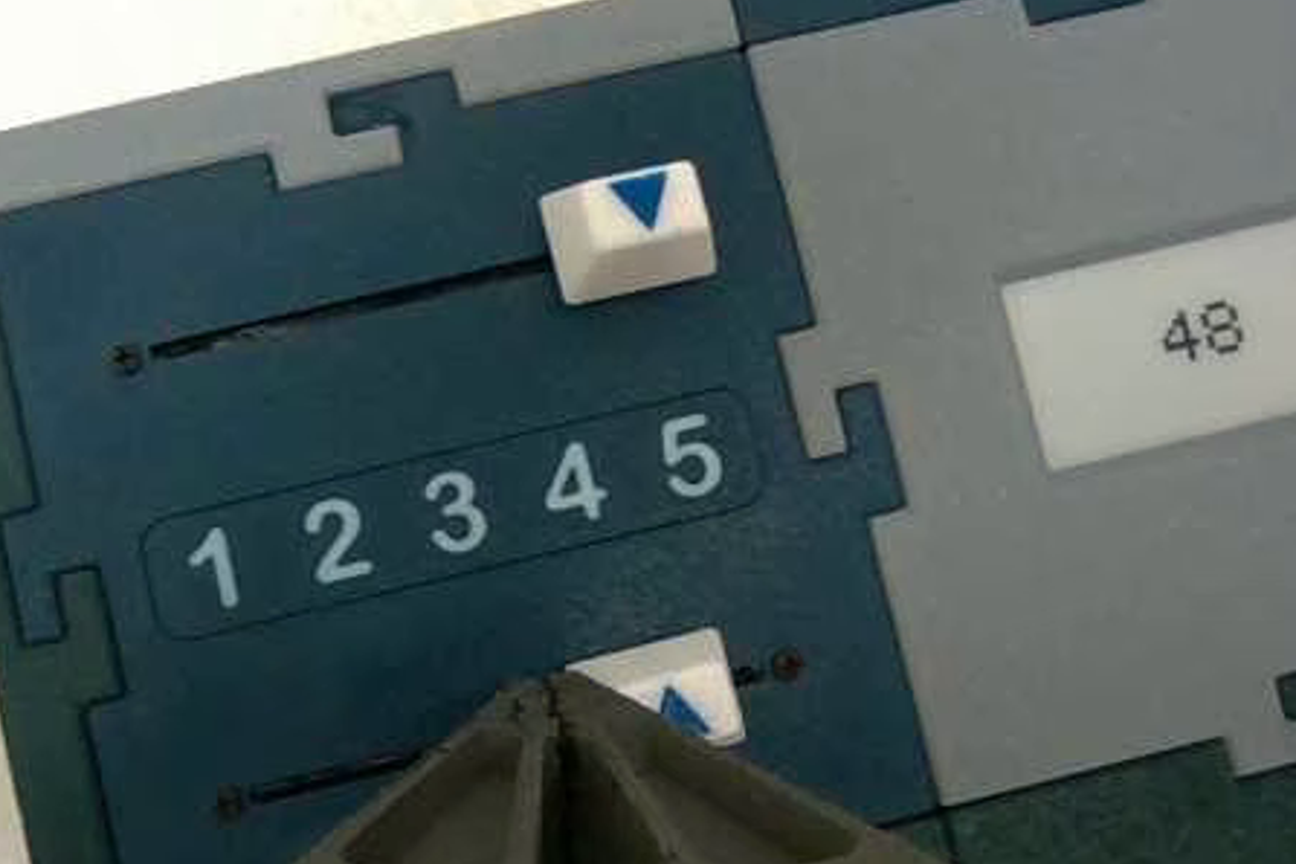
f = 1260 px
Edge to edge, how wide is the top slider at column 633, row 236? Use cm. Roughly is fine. Approximately 2 cm.
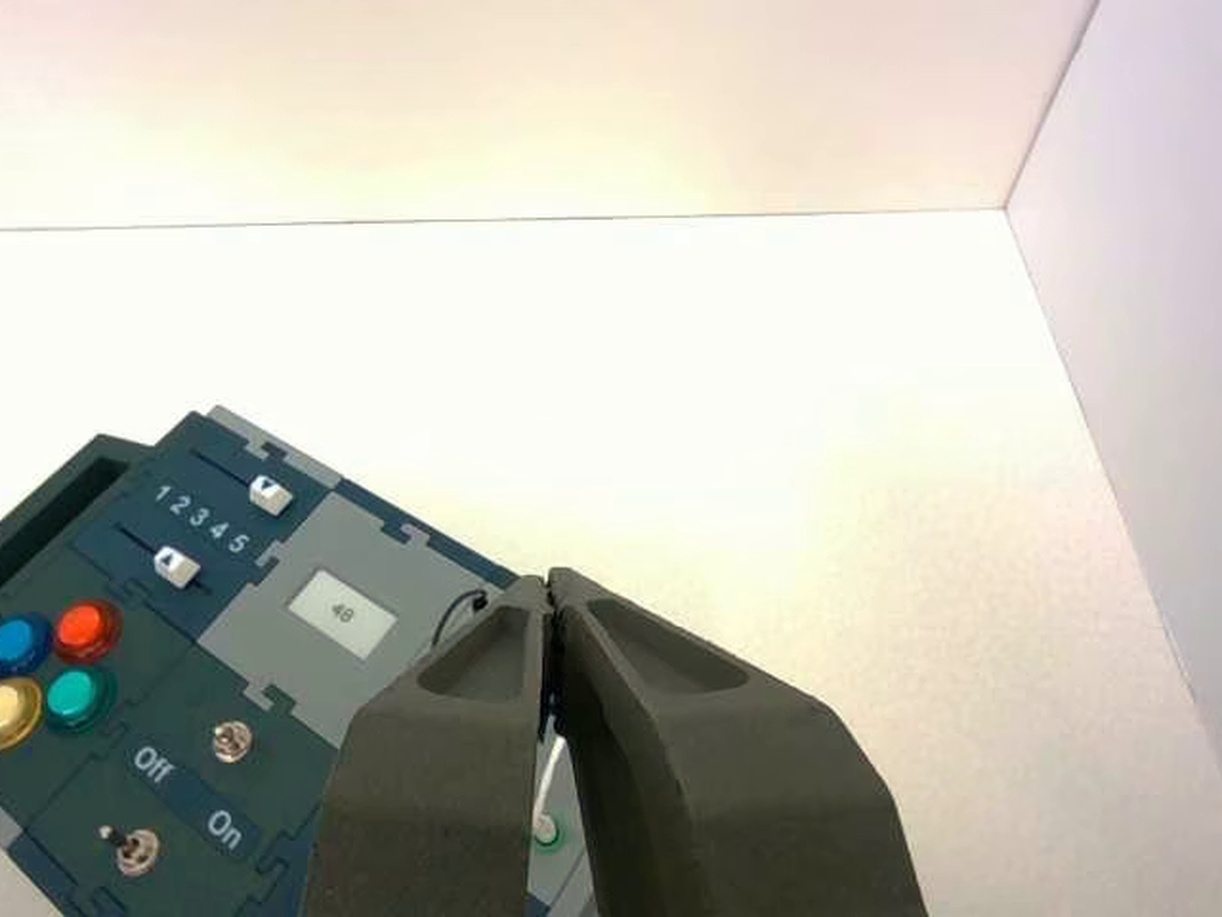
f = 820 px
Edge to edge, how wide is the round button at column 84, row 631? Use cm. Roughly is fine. Approximately 3 cm.
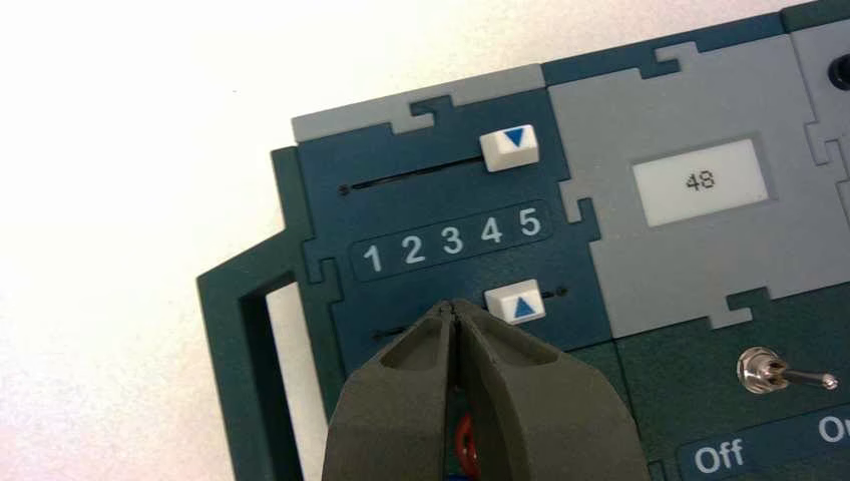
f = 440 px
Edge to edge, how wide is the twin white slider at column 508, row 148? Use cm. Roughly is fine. Approximately 2 cm.
